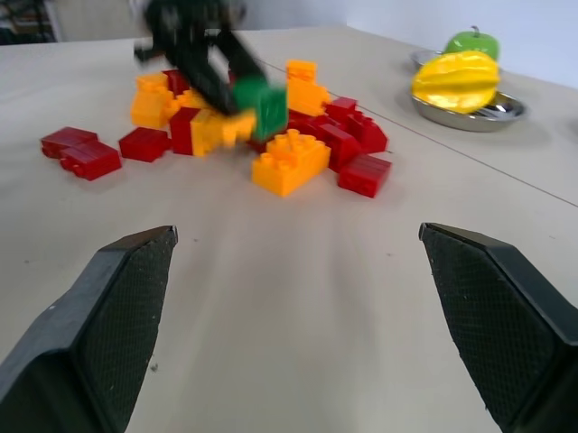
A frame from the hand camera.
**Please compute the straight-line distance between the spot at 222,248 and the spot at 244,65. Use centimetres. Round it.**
16 centimetres

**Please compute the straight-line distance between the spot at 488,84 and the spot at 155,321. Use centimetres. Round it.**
44 centimetres

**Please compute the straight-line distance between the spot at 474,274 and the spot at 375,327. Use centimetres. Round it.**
11 centimetres

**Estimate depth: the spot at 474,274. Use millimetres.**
77 millimetres

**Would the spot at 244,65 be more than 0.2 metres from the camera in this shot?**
yep

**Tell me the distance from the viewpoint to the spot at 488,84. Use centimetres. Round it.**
40 centimetres

